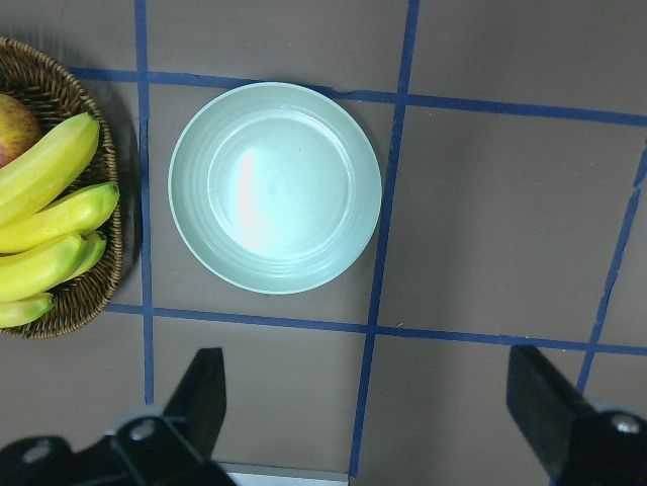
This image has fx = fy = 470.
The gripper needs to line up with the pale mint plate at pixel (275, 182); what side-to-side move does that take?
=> 72 mm left
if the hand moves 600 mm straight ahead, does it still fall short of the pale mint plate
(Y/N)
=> N
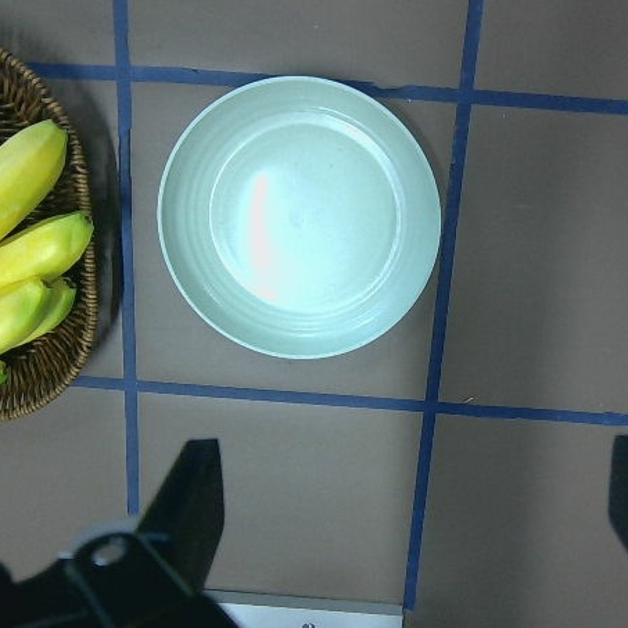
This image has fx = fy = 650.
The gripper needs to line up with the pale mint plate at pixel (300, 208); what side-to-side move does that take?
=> 68 mm left
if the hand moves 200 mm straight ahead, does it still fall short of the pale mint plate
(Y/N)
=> Y
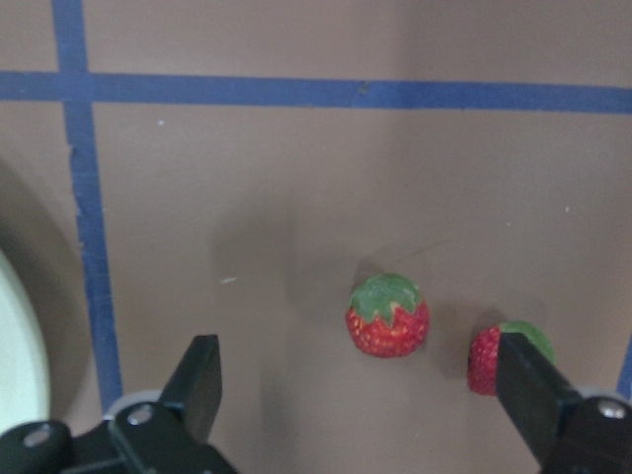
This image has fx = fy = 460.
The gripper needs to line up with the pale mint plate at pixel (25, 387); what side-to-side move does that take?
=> 122 mm left
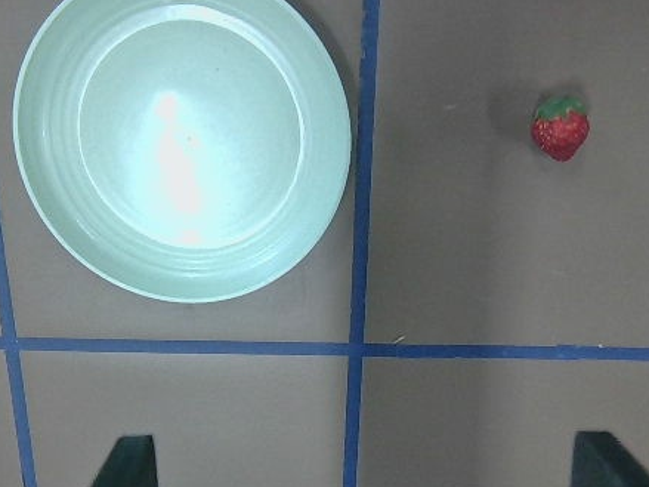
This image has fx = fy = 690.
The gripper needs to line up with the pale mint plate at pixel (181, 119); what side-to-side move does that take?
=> 98 mm left
